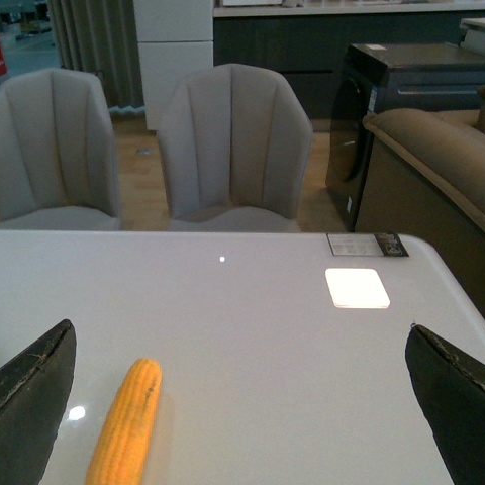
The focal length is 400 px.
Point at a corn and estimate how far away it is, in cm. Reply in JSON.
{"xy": [120, 452], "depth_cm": 35.8}
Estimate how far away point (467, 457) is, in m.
0.080
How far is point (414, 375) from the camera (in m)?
0.097
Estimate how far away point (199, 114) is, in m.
1.223
